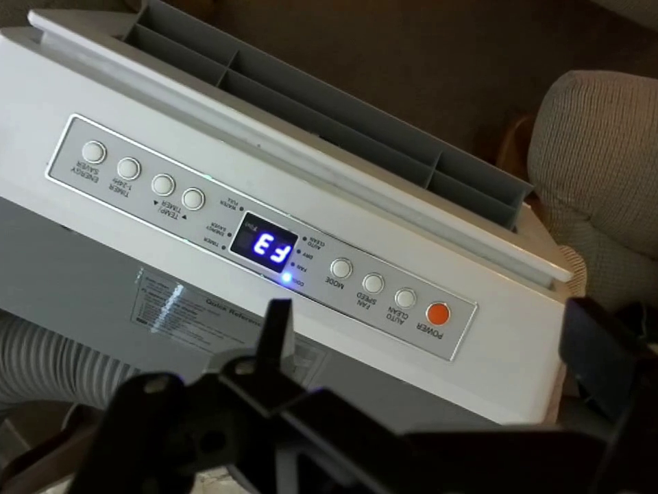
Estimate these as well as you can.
<question>Distance of the lit blue display at (264, 241) from the lens? No need to be exact. Tell me briefly.</question>
<answer>Roughly 35 centimeters.</answer>
<question>Checking: how far is the orange power button at (438, 313) from my camera right now? No need to be exact. Tell me briefly.</question>
<answer>36 centimeters or so.</answer>
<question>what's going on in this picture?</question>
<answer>a black gripper is in front of a white appliance with a grey vent, a control panel and a glowing blue display, seen upside down.</answer>
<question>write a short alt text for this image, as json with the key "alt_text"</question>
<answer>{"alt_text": "upside-down view of a white appliance's control panel with a row of buttons and a lit display, with a dark gripper in front"}</answer>
<question>Is it the case that point (197, 145) lies farther from the camera than point (618, 86)?</question>
<answer>No.</answer>
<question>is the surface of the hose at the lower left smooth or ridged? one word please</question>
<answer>ridged</answer>
